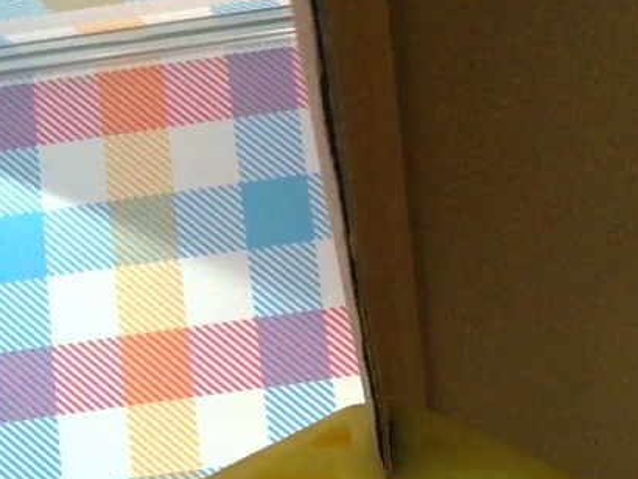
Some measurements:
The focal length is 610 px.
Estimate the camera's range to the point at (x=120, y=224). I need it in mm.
820 millimeters
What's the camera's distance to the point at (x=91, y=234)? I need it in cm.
82.3 centimeters
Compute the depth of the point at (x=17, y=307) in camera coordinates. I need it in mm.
826 millimeters
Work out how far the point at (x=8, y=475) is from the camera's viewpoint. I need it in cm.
81.1 centimeters
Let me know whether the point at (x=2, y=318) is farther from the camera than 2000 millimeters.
nope
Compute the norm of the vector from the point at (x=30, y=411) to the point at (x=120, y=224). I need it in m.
0.259 meters
